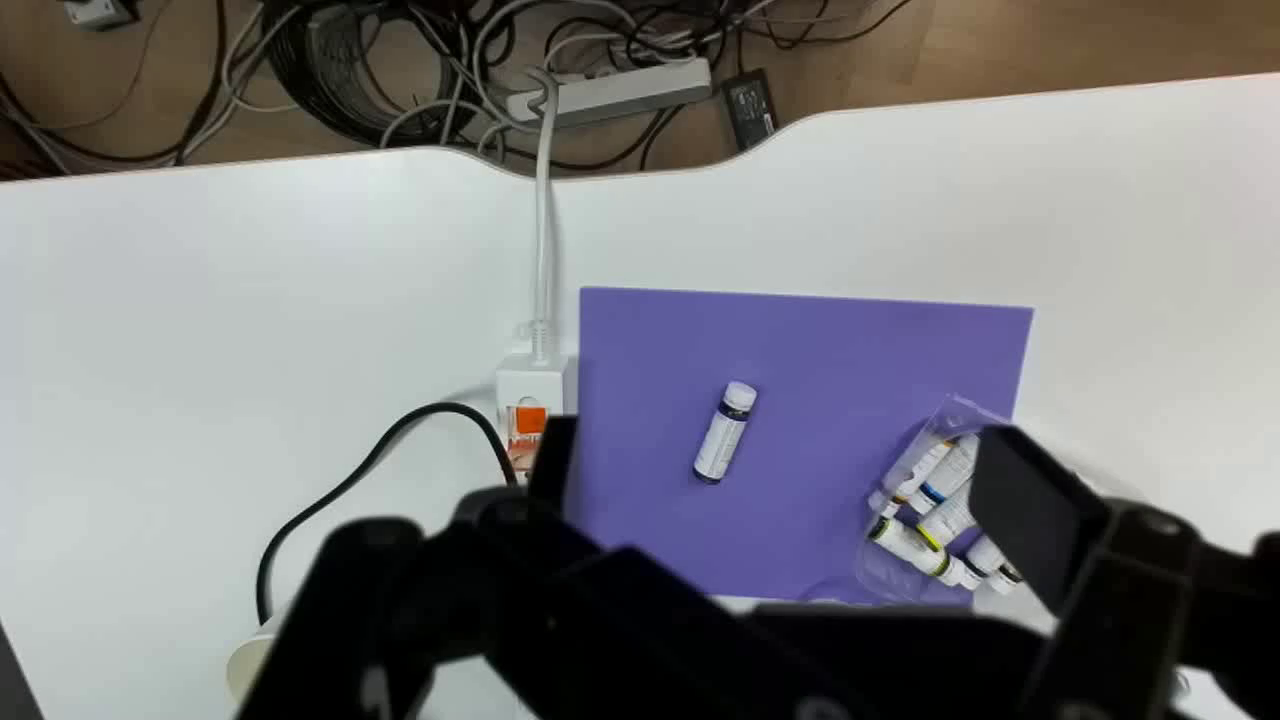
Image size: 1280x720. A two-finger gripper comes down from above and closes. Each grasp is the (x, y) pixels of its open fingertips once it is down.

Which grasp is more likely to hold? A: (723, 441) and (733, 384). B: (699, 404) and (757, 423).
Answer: B

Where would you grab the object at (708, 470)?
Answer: [[695, 417], [749, 435]]

